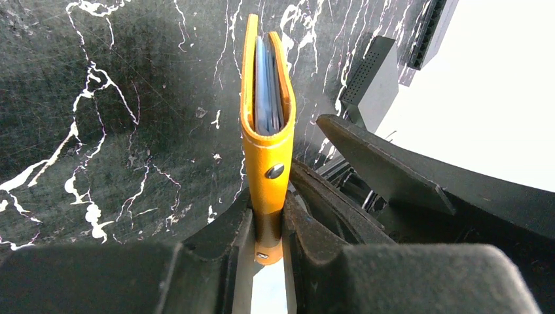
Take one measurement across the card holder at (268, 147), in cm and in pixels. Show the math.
Actual span ≈ 1.5 cm
Edge pixels: (243, 138), (292, 141)
Apparent span = √((292 − 243)² + (141 − 138)²) = 49 px
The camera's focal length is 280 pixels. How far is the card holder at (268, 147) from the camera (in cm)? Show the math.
Depth = focal length × actual span / apparent span = 280 × 1.5 / 49 = 8.6 cm
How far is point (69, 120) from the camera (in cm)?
13.3
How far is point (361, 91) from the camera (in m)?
0.368
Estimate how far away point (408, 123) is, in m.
0.714
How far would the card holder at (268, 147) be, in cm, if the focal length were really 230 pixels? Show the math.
Depth = focal length × actual span / apparent span = 230 × 1.5 / 49 = 7.0 cm
